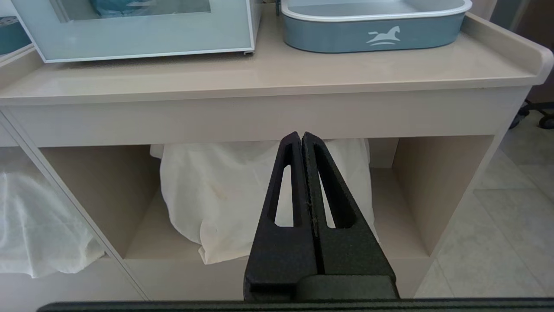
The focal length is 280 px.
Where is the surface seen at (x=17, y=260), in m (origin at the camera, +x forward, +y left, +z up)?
(0.761, 0.706, -0.285)

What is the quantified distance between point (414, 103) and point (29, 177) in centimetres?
90.6

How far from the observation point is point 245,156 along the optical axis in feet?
2.088

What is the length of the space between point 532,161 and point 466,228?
60.6 centimetres

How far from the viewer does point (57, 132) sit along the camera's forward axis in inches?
18.97

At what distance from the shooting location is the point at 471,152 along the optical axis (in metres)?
0.539

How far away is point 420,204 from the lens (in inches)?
29.57

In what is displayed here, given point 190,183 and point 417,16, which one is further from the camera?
point 190,183

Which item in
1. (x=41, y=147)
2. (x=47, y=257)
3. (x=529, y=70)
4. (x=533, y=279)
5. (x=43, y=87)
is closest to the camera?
(x=529, y=70)

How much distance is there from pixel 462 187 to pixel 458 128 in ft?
0.578

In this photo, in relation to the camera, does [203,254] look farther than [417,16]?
Yes

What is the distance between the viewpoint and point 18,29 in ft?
1.986

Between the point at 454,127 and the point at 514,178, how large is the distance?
124.9 centimetres

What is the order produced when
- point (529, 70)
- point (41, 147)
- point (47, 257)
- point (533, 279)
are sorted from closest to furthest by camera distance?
point (529, 70) → point (41, 147) → point (47, 257) → point (533, 279)

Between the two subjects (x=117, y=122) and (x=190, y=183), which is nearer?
(x=117, y=122)

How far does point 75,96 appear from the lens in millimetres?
427

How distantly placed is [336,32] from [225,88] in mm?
215

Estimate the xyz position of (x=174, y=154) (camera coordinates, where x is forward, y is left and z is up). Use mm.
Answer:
(637, 233, 2)

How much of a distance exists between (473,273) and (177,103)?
122.9 cm

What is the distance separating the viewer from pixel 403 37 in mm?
475

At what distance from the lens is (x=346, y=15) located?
616mm

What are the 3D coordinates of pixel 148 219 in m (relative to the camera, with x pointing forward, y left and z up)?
(0.849, 0.390, -0.192)

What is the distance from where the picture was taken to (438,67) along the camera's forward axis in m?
0.429
